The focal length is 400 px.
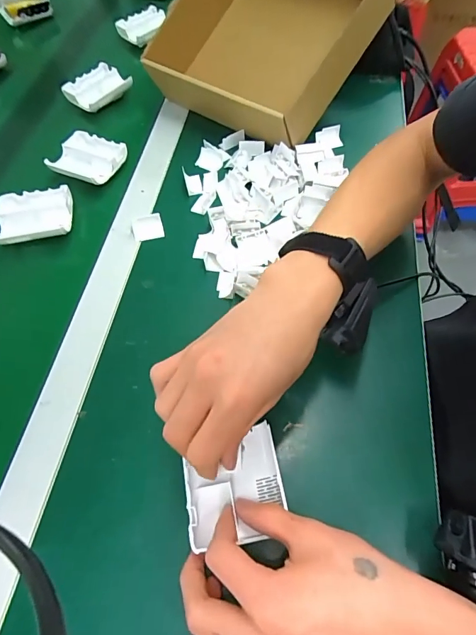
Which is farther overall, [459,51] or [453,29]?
[453,29]

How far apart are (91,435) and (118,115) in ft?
1.488

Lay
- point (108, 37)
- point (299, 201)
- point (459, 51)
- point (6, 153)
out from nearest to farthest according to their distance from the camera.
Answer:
1. point (299, 201)
2. point (6, 153)
3. point (108, 37)
4. point (459, 51)

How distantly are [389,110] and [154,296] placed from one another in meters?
0.426

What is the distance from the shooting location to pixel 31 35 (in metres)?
0.722

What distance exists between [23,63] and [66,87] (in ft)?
0.982

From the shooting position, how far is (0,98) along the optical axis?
632 mm

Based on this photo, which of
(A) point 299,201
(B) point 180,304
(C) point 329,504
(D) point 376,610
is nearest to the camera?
(D) point 376,610

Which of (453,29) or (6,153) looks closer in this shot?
(6,153)

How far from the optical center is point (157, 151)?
50.1 centimetres

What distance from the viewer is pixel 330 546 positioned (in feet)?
0.769

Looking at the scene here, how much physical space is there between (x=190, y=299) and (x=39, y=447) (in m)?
0.187

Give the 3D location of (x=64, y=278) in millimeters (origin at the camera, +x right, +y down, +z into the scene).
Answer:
(-209, -46, 482)

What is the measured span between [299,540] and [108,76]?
0.625m

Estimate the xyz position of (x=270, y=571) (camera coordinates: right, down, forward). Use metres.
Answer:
(0.019, 0.146, 0.228)

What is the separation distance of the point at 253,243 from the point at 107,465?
25.3 cm

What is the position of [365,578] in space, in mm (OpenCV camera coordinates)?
(70, 143, 216)

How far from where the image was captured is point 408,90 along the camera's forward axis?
56.9cm

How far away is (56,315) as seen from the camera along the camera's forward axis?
49.1 cm

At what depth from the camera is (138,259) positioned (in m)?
0.431

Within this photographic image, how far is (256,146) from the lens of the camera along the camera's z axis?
499 mm

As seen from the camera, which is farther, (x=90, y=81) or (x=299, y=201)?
(x=90, y=81)

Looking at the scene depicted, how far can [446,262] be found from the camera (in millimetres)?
1292
